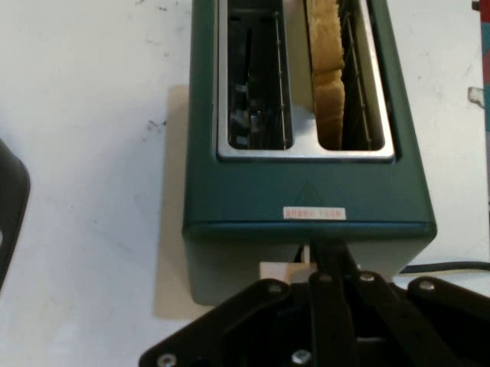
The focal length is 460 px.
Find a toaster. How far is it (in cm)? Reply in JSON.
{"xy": [269, 190], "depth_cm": 22.5}
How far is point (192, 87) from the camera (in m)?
0.260
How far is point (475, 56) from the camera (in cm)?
48.4
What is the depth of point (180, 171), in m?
0.405
